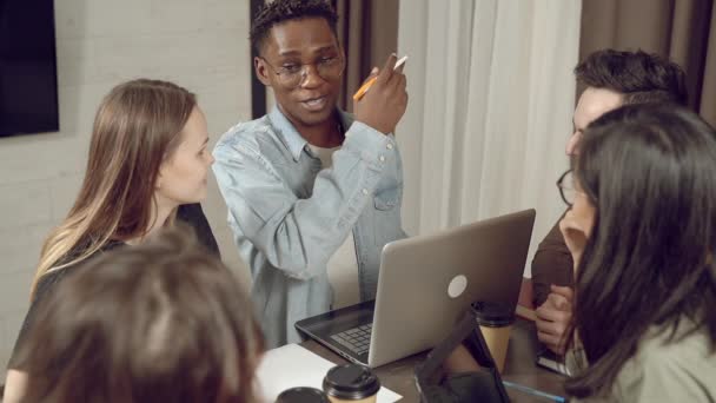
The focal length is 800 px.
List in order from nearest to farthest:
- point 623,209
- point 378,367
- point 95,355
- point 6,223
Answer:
point 95,355 < point 623,209 < point 378,367 < point 6,223

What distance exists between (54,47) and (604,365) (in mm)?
2014

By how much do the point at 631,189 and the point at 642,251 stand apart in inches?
3.3

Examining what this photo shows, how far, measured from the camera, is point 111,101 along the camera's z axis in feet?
4.86

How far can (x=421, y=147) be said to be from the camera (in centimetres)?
285

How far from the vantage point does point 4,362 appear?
8.52ft

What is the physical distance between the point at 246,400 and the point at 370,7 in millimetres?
2121

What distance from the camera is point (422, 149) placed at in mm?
2840

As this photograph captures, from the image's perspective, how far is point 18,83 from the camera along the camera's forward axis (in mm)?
2428

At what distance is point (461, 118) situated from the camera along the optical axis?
8.93 feet

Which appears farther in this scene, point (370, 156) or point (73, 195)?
point (73, 195)

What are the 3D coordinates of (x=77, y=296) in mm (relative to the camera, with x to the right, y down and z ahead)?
(-257, 87, 728)

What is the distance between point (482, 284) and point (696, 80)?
0.85 metres

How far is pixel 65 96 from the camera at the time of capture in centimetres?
255

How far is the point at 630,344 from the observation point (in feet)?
3.36

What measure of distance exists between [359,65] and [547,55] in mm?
650

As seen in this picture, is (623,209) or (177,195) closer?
(623,209)

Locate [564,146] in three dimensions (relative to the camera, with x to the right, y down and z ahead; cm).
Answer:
(62, -16, 240)

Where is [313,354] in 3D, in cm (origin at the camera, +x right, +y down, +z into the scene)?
(-8, 28, 148)

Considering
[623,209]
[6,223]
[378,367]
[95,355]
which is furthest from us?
[6,223]

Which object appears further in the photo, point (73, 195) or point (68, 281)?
point (73, 195)

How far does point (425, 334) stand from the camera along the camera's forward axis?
4.72ft

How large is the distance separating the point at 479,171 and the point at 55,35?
4.69 feet
